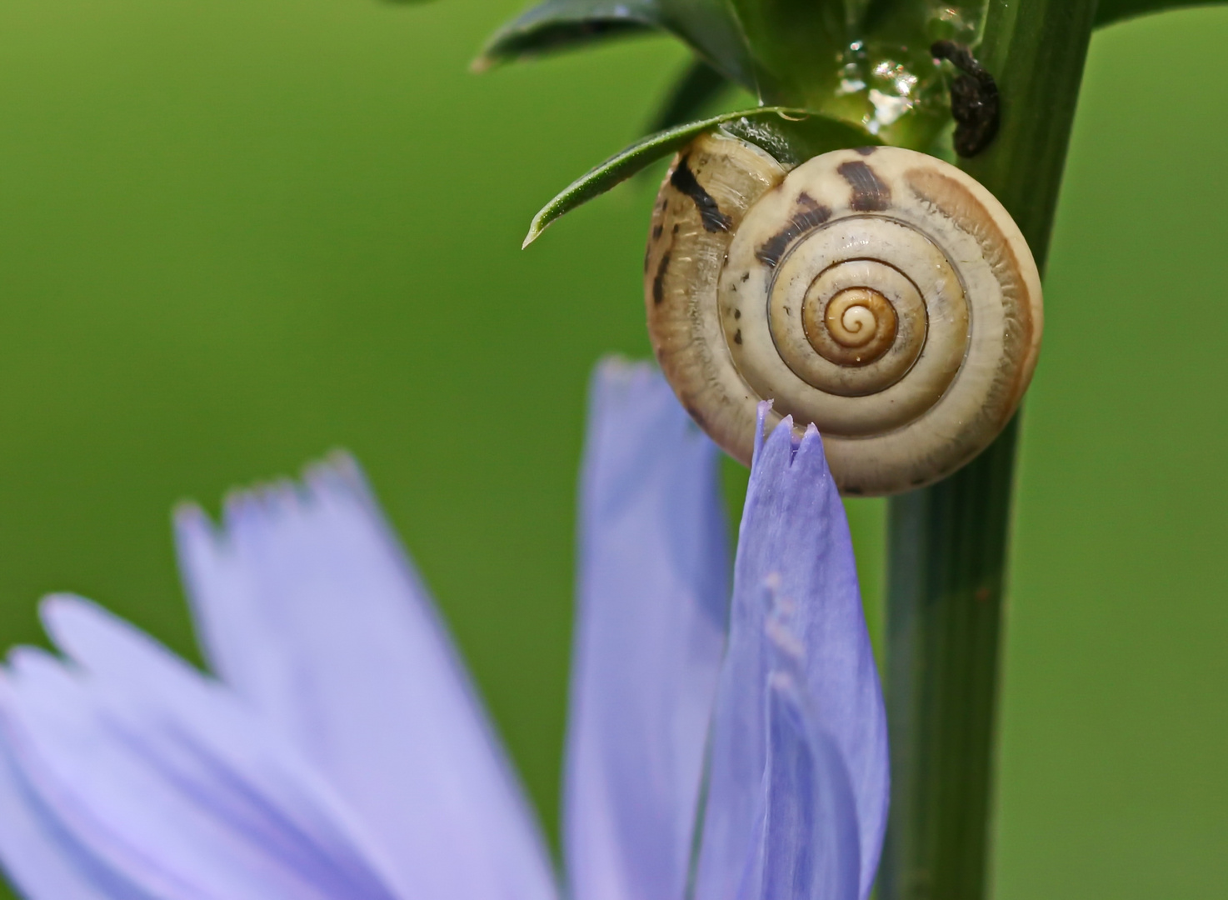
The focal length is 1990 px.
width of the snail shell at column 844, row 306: 1.4cm
